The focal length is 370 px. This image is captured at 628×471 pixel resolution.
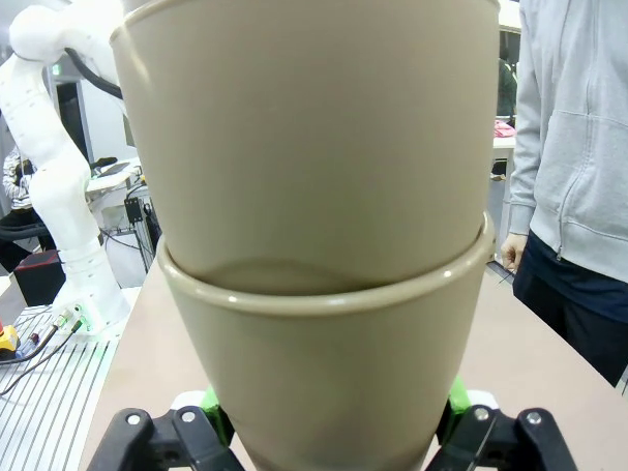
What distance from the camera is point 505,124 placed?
2.046 meters

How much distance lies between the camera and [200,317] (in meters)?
0.074

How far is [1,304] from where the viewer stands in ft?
2.699

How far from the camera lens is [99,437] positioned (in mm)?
330

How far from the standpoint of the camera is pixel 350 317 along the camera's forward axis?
64 mm

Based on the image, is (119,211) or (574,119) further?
(119,211)

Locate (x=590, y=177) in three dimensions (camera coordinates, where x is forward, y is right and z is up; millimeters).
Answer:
(498, 455, 100)

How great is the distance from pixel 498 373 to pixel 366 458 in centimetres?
36.8

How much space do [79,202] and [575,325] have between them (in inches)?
39.64

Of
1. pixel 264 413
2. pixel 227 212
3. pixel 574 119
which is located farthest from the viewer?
pixel 574 119

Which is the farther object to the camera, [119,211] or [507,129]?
[119,211]

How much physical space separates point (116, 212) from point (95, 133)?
8.058 feet

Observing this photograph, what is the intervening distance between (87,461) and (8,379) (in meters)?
0.533

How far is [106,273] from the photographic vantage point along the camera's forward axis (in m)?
0.762

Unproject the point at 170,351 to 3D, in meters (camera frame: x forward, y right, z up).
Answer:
(0.479, -0.199, -0.159)

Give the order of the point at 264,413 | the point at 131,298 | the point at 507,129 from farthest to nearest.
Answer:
1. the point at 507,129
2. the point at 131,298
3. the point at 264,413

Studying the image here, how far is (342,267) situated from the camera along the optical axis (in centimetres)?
6.3

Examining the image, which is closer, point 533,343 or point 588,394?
point 588,394

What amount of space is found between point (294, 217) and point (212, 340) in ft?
0.115

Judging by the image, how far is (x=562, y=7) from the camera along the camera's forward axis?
472 millimetres

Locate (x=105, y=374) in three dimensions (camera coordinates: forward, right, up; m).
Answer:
(0.629, -0.414, -0.271)

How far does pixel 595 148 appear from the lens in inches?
19.00

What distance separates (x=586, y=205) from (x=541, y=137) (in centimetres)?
20.7
